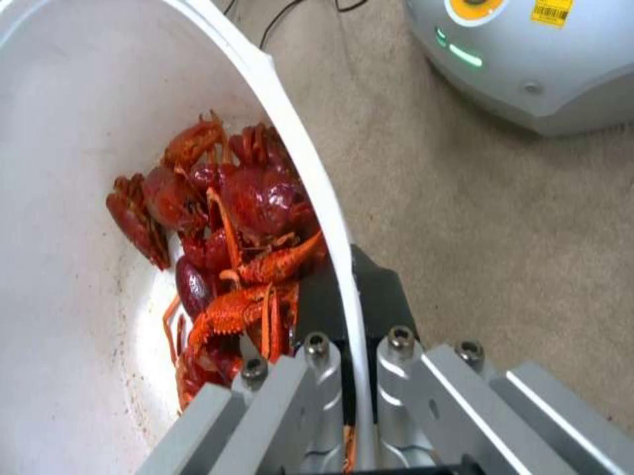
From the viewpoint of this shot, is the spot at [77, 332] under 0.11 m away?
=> no
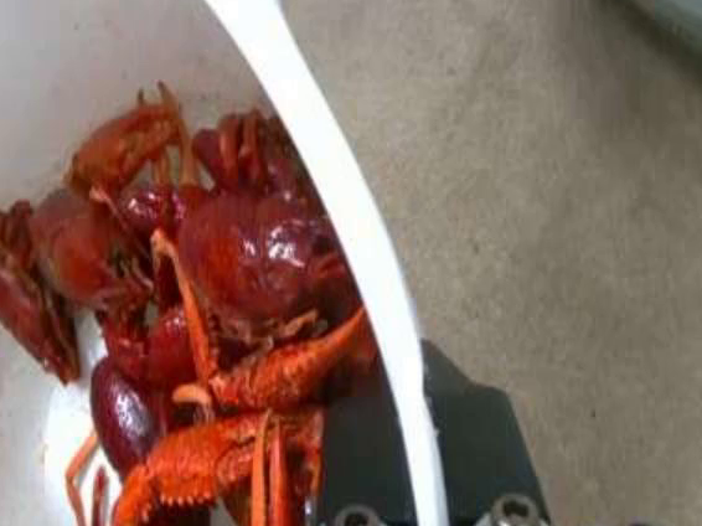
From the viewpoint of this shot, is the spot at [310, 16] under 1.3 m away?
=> yes
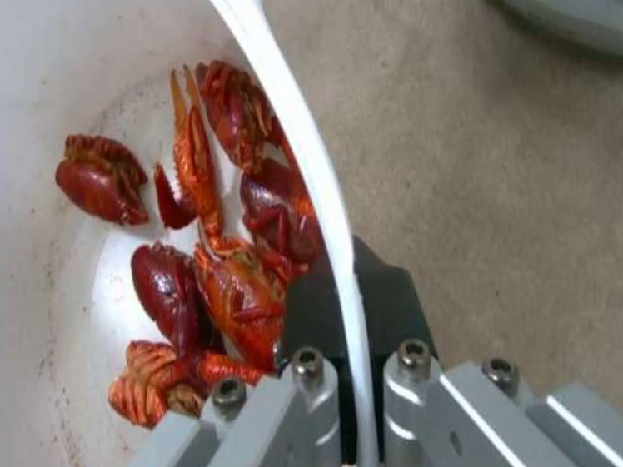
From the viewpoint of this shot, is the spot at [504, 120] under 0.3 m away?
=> no
